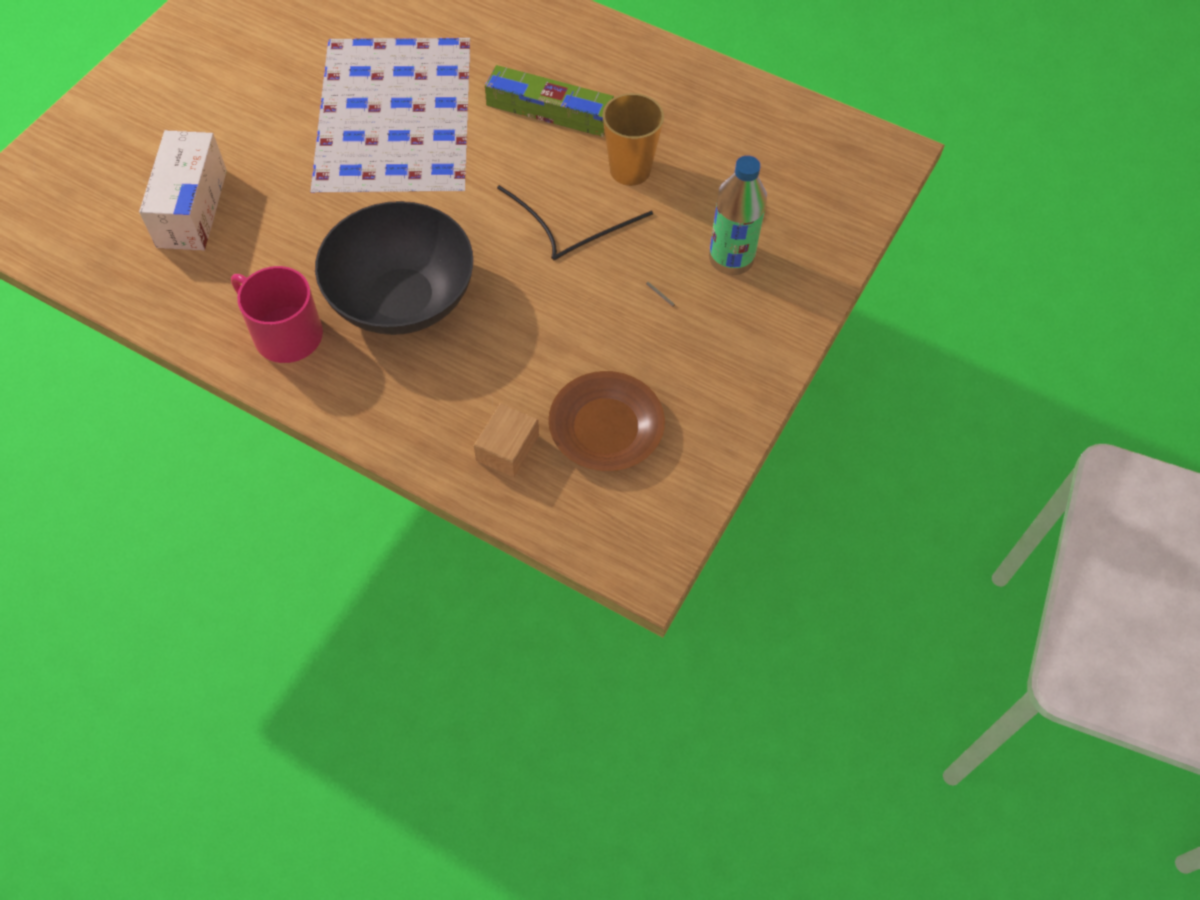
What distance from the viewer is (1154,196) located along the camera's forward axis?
8.547 ft

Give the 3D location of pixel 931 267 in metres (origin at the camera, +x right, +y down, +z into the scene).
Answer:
(0.691, -0.381, 2.500)

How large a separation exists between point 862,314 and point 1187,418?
654 mm

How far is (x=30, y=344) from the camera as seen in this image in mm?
2367

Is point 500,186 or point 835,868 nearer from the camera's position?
point 500,186

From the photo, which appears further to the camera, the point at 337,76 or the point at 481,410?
the point at 337,76

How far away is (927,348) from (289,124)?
52.22 inches

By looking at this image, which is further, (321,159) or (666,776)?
(666,776)

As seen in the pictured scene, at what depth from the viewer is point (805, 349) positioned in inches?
60.00

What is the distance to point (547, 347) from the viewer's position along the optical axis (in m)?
1.519

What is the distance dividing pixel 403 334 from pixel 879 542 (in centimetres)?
105.7

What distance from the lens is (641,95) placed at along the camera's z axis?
5.227ft

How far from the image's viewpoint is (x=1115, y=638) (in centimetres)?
161.6

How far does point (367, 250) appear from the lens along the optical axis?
1.563 metres

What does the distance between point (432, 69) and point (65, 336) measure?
1.079 m

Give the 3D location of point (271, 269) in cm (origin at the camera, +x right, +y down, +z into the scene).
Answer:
(-40.3, -22.1, 146.9)

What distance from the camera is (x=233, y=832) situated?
6.292 ft
